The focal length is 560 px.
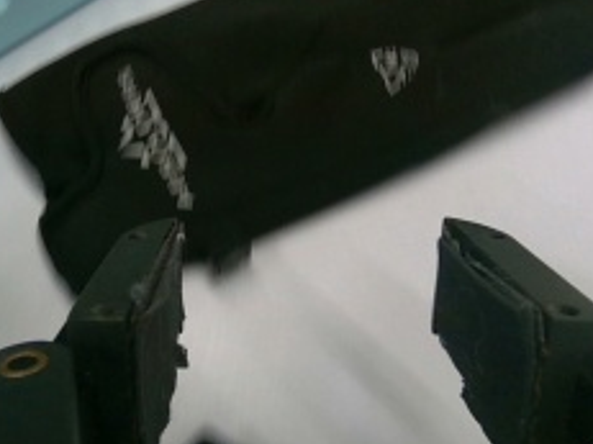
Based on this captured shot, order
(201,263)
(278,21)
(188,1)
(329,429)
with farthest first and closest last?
(188,1) → (278,21) → (201,263) → (329,429)

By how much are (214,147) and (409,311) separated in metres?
0.075

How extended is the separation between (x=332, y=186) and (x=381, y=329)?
0.148ft

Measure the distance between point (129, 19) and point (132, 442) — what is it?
0.609 feet

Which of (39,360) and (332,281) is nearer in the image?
(39,360)

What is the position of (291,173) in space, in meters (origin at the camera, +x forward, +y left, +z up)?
(0.169, 0.002, 0.015)

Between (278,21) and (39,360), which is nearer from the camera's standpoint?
(39,360)

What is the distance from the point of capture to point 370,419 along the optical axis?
0.141m

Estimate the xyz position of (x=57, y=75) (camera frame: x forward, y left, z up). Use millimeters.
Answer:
(180, 79, 49)

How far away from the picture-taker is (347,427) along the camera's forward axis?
140 millimetres

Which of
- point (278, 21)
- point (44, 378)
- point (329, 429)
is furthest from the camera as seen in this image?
point (278, 21)

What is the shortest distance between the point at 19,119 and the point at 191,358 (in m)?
0.098

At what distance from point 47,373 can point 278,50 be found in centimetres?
14.3

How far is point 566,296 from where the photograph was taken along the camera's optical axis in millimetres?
77

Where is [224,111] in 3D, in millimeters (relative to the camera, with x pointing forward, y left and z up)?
(174, 23, 35)

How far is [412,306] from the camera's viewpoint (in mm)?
154

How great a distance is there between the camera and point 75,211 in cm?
16.4

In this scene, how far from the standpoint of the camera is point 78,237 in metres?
0.162

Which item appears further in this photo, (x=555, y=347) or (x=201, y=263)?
(x=201, y=263)

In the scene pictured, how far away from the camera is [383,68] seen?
0.180 metres

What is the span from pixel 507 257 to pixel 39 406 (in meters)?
0.069

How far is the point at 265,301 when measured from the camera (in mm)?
158

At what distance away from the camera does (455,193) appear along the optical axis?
0.170 metres
